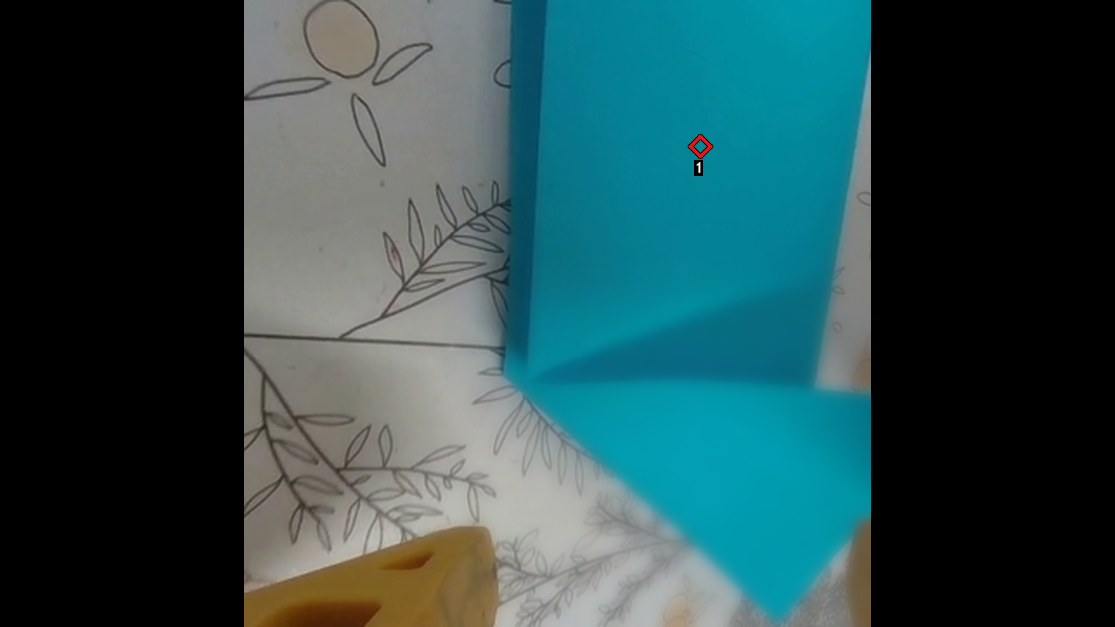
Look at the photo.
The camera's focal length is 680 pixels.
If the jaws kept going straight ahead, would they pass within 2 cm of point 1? Nope
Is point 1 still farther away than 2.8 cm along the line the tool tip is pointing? Yep
